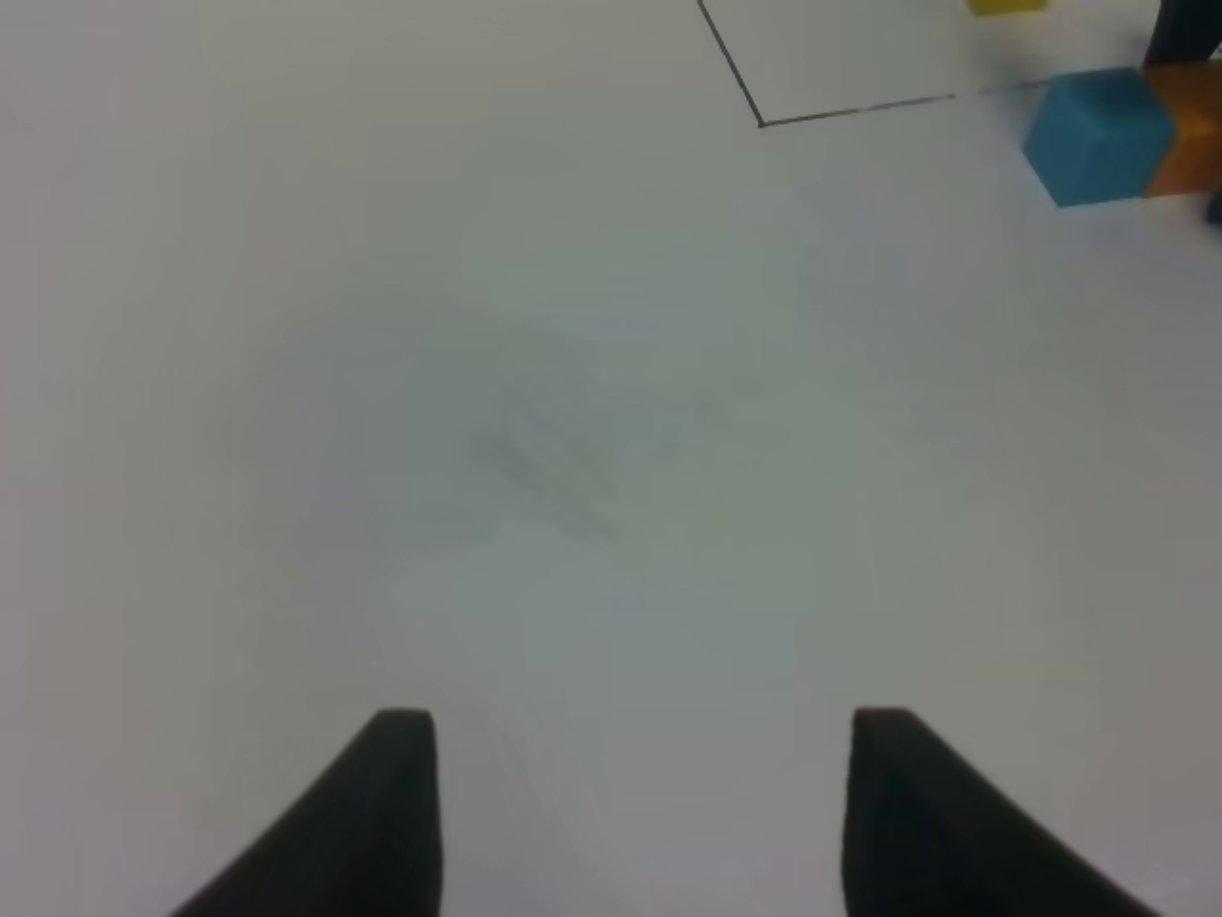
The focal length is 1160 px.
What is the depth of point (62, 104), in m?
0.529
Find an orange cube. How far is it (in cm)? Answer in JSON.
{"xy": [1186, 86], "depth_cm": 49.7}
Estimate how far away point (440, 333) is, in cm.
45.9
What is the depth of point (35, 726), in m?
0.366
